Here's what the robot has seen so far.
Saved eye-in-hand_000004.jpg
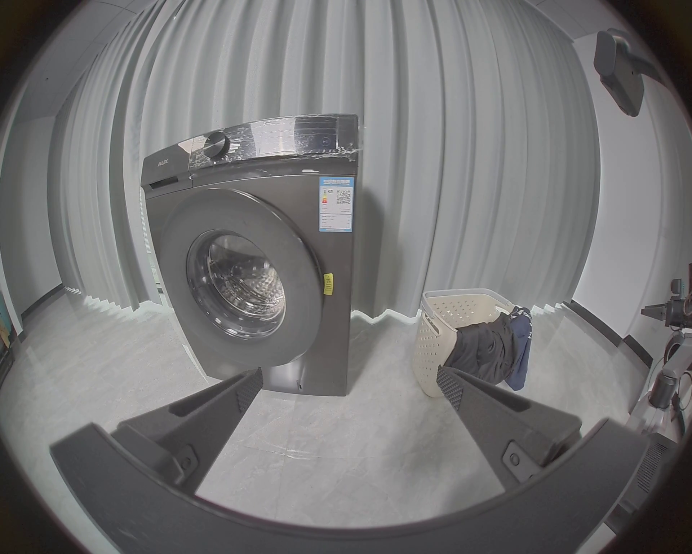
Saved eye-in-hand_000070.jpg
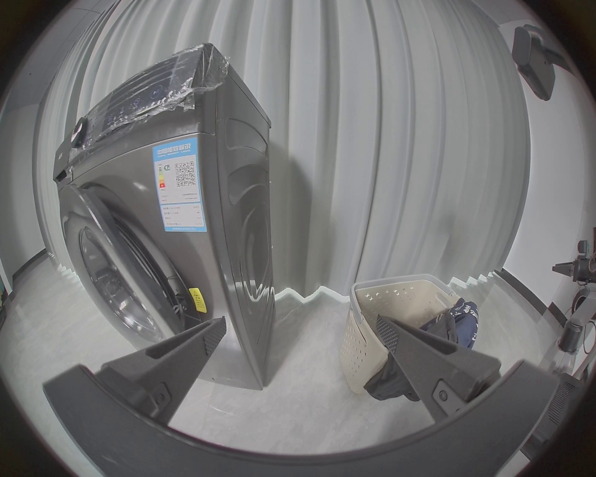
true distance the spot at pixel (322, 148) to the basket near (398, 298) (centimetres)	64.7
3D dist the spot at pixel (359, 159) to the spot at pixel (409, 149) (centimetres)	23.3
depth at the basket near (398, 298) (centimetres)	52.7
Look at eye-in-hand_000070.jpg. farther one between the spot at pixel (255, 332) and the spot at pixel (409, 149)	spot at pixel (409, 149)
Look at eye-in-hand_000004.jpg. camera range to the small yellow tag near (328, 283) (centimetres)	42.3
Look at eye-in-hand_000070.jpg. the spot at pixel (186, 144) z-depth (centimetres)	13.8
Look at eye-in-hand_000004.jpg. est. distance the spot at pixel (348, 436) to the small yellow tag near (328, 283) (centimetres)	50.4
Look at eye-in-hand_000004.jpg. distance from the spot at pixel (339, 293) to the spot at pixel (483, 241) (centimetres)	93.0
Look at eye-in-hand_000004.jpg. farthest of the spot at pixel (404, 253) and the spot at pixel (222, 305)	spot at pixel (404, 253)
